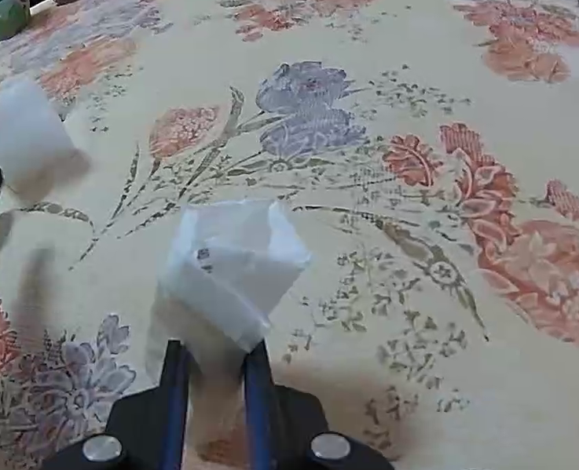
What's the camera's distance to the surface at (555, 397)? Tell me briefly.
Around 12.9 cm.
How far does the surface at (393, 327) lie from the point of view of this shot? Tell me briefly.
Close to 16.1 cm.
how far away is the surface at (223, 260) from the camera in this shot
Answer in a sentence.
I'd estimate 11.2 cm.
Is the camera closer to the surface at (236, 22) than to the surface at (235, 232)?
no
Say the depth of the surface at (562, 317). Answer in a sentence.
The camera is 14.8 cm from the surface at (562, 317).
